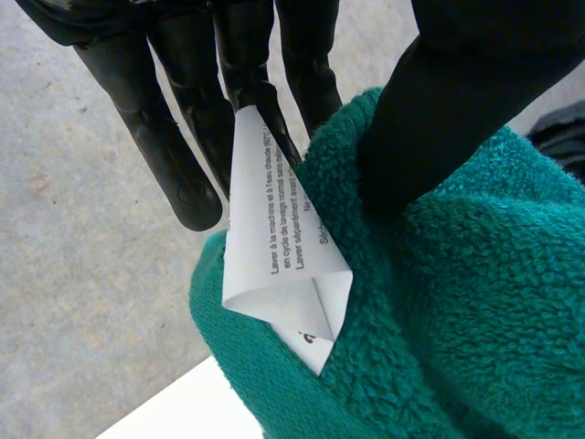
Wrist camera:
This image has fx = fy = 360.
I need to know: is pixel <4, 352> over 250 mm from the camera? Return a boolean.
true
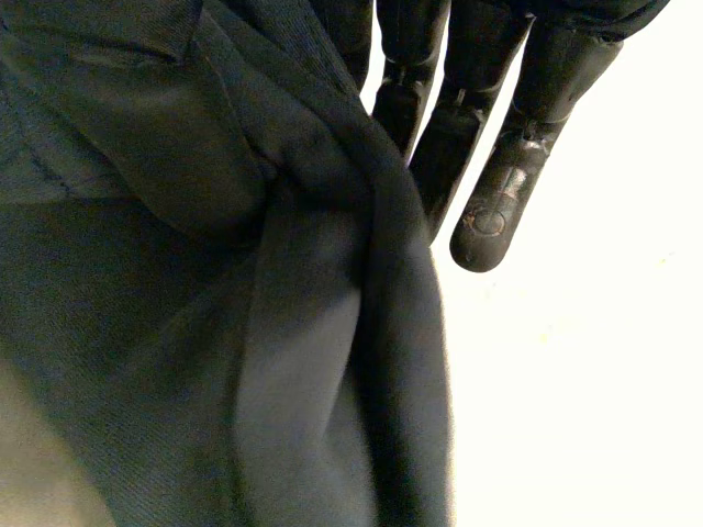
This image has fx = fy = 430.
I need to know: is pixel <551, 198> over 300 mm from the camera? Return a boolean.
true
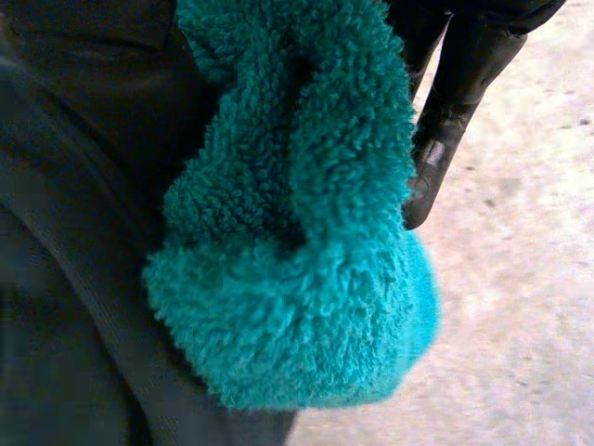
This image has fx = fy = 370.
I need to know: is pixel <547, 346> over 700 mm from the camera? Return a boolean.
false
